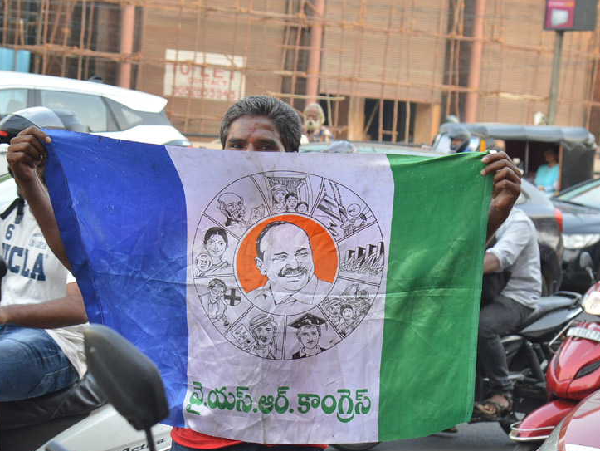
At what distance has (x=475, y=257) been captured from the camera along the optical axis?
2703 millimetres

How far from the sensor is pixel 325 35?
29.3 m

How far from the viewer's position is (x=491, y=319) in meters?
6.85

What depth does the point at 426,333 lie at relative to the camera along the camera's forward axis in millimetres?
2645

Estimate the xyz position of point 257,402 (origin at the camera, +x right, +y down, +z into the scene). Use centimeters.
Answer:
(-10, 41, 241)

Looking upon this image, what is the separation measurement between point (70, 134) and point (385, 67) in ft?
92.7

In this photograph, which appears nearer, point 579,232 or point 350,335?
point 350,335

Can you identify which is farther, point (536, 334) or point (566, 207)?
point (566, 207)

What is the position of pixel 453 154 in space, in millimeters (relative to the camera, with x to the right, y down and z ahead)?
(412, -190, 2827)

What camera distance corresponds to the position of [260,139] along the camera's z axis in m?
2.53

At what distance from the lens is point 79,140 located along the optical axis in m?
2.66

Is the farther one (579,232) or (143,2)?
(143,2)

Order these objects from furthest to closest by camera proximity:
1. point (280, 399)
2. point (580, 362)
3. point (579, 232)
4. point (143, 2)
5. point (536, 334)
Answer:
point (143, 2) → point (579, 232) → point (536, 334) → point (580, 362) → point (280, 399)

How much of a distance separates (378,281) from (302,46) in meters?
27.1

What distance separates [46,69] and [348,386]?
24.6 m

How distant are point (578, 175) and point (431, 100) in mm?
10947

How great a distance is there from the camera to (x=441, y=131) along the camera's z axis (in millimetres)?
16282

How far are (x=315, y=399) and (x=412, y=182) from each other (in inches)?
24.5

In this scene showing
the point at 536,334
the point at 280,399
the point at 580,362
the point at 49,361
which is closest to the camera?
the point at 280,399

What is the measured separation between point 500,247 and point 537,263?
407 millimetres

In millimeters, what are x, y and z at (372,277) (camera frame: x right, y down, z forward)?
(176, 128, 2566)

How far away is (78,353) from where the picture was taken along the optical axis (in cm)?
404

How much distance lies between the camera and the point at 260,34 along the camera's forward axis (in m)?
28.6
